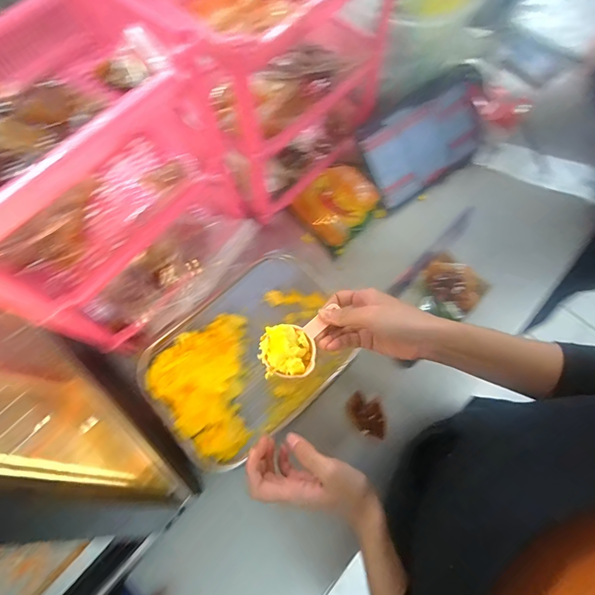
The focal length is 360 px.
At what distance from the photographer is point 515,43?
36.34 inches

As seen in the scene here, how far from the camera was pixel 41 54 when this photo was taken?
1.250 feet

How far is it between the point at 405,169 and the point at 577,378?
0.470m

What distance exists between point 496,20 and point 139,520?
129.4 cm

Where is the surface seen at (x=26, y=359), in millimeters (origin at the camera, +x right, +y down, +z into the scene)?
(-355, 81, 474)

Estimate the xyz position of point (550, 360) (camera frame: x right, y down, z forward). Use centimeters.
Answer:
(24.2, 6.0, 34.2)

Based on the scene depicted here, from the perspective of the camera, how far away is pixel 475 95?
0.673 m

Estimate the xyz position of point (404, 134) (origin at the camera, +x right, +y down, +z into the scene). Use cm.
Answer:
(19.5, -29.7, 65.1)

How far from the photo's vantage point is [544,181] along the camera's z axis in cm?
69.0

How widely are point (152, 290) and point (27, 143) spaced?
0.230 m

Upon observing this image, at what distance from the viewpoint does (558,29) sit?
85.2 cm

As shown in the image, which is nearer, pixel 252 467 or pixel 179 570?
pixel 252 467

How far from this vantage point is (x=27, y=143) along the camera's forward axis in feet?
1.066

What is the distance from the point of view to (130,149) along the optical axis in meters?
0.502

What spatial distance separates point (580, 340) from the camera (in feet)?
5.073

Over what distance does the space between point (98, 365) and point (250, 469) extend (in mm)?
327

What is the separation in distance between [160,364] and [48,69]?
371 millimetres

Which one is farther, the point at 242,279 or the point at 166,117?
the point at 242,279

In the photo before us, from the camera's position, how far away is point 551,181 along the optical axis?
0.686m

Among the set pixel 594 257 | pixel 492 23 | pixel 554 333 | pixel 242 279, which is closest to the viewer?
pixel 242 279

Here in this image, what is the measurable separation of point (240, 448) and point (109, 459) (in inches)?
6.44

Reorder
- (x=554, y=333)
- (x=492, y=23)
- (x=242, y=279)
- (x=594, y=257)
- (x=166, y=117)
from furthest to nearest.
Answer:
(x=554, y=333)
(x=492, y=23)
(x=594, y=257)
(x=242, y=279)
(x=166, y=117)

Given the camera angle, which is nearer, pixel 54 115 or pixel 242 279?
pixel 54 115
